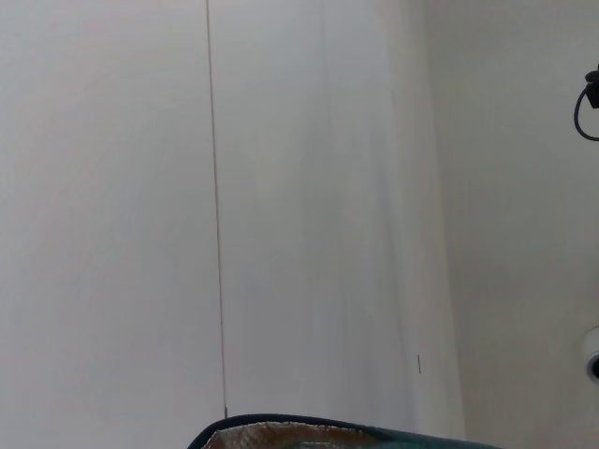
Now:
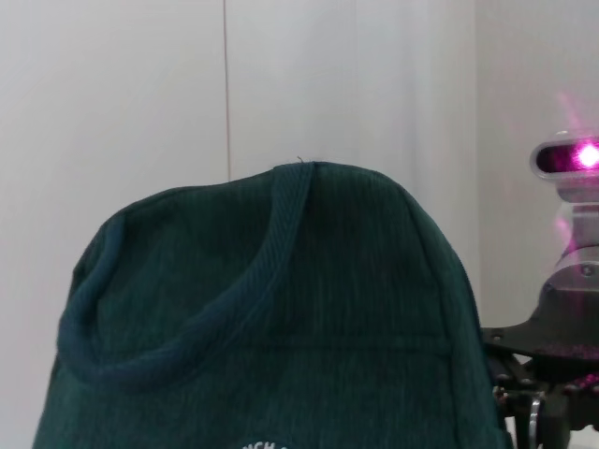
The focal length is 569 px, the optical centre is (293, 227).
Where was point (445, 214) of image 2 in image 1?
[422, 320]
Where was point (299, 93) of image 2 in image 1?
[281, 216]
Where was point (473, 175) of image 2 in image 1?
[443, 277]
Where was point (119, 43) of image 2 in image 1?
[109, 188]
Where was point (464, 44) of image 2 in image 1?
[425, 152]
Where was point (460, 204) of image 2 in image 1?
[435, 307]
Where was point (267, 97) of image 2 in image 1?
[252, 224]
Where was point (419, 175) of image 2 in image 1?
[396, 283]
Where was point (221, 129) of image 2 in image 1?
[209, 262]
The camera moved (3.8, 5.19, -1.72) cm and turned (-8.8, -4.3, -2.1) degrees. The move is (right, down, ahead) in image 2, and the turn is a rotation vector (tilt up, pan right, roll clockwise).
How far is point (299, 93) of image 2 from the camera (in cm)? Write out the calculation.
Same point in image 1: (281, 216)
Lens distortion: small
With the camera's turn undone = (281, 216) rotated by (8.8, 4.3, 2.1) degrees = (326, 128)
Parallax in y = 128 - 93 = 35 px
Pixels from centre = 128 - 227 = -99 px
Depth = (focal length * move down - pixels from centre * move ahead) / parallax = (569 * 5.19 - (-99) * (-1.72)) / 35 = (2953.11 - 170.28) / 35 = 2782.83 / 35 = 79.5 cm
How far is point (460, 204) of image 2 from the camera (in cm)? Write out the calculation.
Same point in image 1: (435, 307)
Lens distortion: small
With the camera's turn undone = (435, 307) rotated by (8.8, 4.3, 2.1) degrees = (478, 226)
Parallax in y = 226 - 204 = 22 px
Pixels from centre = 226 - 227 = -1 px
Depth = (focal length * move down - pixels from centre * move ahead) / parallax = (569 * 5.19 - (-1) * (-1.72)) / 22 = (2953.11 - 1.72) / 22 = 2951.39 / 22 = 134.2 cm
